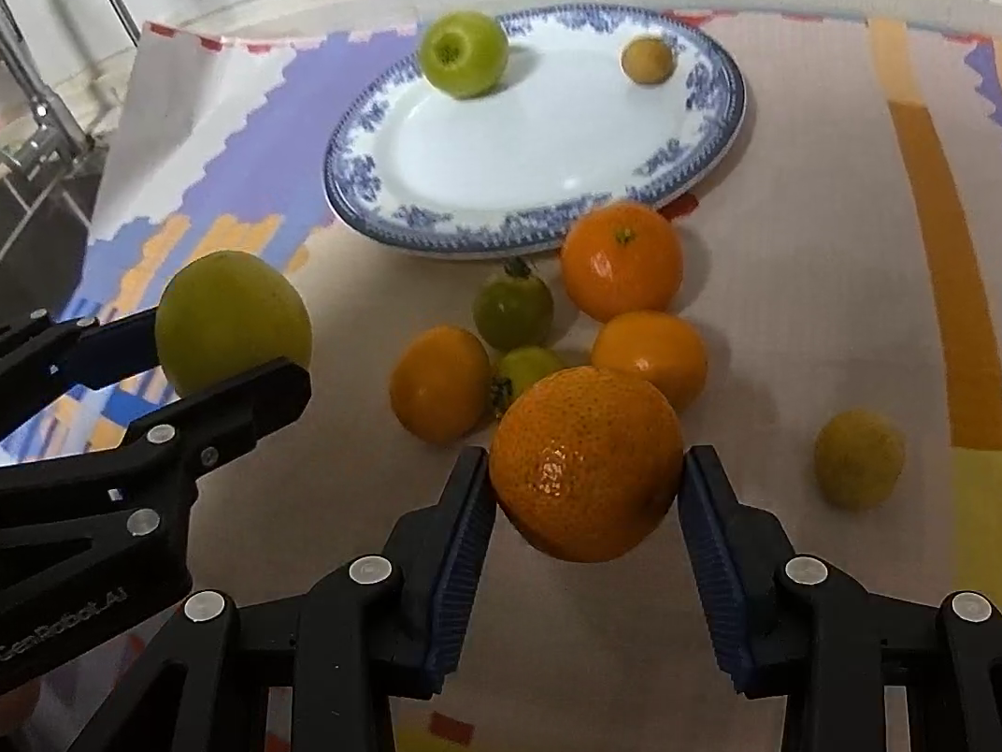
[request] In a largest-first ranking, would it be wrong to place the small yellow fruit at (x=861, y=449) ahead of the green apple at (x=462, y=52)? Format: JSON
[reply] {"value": "yes"}
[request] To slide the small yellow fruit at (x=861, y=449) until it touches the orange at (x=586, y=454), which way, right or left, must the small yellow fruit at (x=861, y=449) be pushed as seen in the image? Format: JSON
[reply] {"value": "left"}
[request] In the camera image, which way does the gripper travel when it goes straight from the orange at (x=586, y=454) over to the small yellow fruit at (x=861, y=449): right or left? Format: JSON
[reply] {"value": "right"}
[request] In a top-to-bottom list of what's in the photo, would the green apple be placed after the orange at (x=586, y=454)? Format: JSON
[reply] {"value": "no"}
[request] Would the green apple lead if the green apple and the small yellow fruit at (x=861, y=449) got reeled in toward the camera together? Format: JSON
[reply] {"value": "no"}
